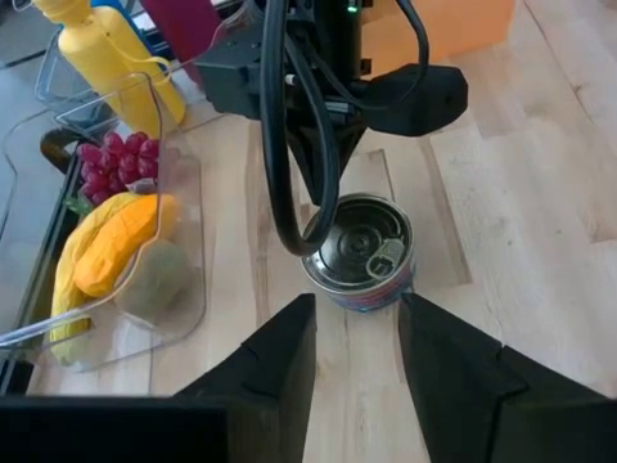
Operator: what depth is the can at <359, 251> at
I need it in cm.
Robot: It's about 29.4 cm away.
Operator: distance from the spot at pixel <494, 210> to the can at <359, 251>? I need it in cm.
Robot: Looks like 12.3 cm.
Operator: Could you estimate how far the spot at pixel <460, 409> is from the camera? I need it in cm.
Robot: Roughly 7.0 cm from the viewpoint.
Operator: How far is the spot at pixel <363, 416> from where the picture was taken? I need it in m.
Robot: I'd estimate 0.282 m.
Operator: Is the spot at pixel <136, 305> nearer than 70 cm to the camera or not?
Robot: Yes.
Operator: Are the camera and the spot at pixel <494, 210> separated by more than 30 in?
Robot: No.
